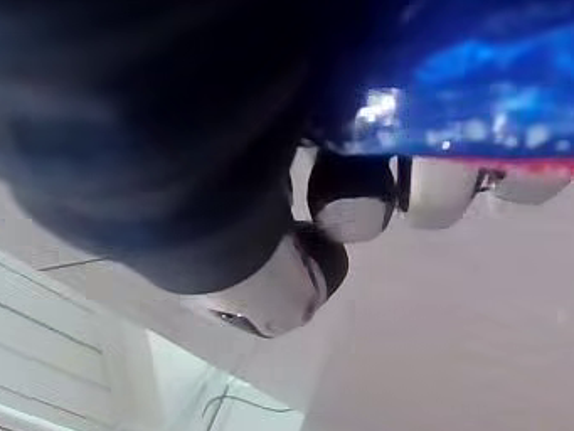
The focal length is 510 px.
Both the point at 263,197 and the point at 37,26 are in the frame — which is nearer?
the point at 37,26

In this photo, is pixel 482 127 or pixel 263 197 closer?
pixel 482 127

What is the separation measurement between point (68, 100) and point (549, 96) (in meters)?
0.046

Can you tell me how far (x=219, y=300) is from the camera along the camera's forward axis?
0.095 meters

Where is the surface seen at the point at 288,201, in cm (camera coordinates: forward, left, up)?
(8.8, 0.0, 0.2)

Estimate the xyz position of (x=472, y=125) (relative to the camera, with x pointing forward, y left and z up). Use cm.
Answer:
(5.6, -2.0, 1.0)

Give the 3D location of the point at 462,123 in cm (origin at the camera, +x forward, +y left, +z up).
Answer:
(5.7, -1.9, 1.0)

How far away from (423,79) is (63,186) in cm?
4.4

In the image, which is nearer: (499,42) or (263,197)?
(499,42)

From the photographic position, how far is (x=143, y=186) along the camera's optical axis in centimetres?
6.4

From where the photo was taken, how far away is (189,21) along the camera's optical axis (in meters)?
0.054

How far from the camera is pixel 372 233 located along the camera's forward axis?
0.120 m

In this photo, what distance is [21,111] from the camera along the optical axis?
0.056 meters

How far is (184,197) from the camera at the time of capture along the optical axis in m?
0.067

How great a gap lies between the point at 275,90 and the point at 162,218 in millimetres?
22

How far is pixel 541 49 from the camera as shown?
4.6cm

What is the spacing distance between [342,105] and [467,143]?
0.018m

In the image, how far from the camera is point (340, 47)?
0.214 feet

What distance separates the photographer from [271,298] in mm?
104
